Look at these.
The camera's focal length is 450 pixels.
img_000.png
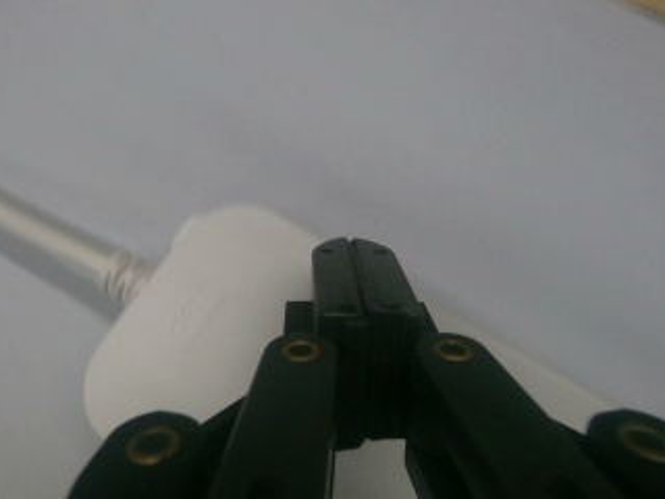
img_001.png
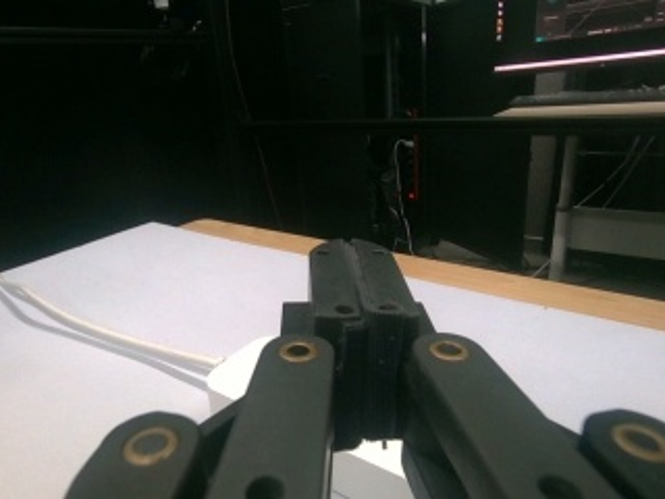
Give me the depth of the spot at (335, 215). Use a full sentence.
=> The distance between the lens and the spot at (335, 215) is 173.4cm.
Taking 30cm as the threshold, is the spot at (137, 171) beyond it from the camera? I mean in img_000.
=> nope
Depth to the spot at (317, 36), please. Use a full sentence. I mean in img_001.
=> The spot at (317, 36) is at a depth of 130.8cm.
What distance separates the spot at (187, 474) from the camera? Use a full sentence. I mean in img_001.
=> The camera depth at the spot at (187, 474) is 5.0cm.
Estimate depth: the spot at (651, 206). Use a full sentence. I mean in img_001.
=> The camera is separated from the spot at (651, 206) by 166.5cm.
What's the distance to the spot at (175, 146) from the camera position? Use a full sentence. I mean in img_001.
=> Along the camera's viewing axis, the spot at (175, 146) is 100.4cm out.
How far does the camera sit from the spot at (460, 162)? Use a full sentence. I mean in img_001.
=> The spot at (460, 162) is at a depth of 189.7cm.
